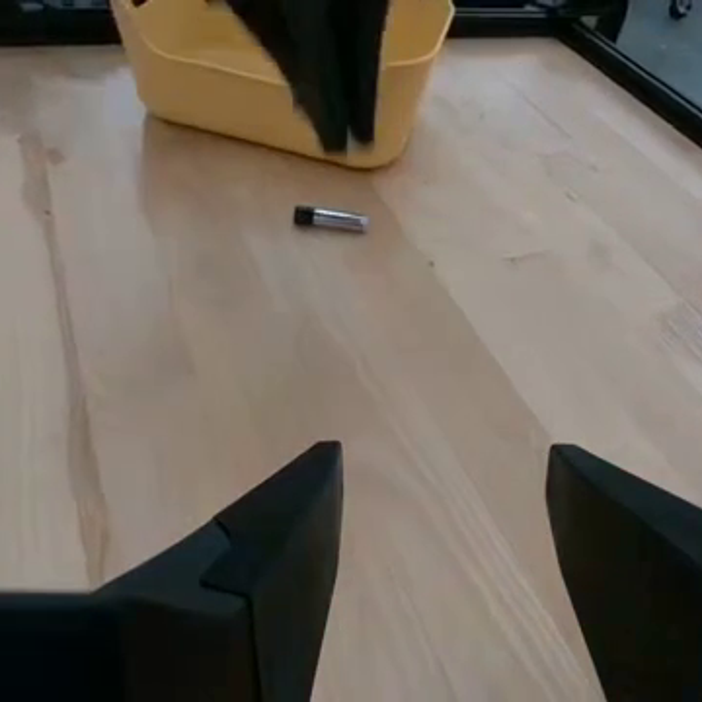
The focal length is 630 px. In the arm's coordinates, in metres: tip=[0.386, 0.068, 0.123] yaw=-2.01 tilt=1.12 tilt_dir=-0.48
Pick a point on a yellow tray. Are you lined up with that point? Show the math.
Yellow tray: at (211, 84)
Going straight down, the gripper lands at: (388, 686)
Offset right in the picture: about -0.114 m
Offset up in the picture: about 0.313 m
Picture right, in the arm's axes = (cos(yaw), sin(yaw)) = (cos(-2.01), sin(-2.01)) = (-0.425, -0.905)
Picture up, in the arm's axes = (-sin(yaw), cos(yaw)) = (0.905, -0.425)
Move = offset right * picture right + offset up * picture up = -0.114 * (-0.425, -0.905) + 0.313 * (0.905, -0.425) = (0.332, -0.030) m
Target = tip + move = (0.386, 0.068) + (0.332, -0.030) = (0.718, 0.038) m
Distance to move = sqrt(0.332^2 + (-0.030)^2) = 0.333 m
Lined up (within 0.02 m)? 0.333 >= 0.02, so no
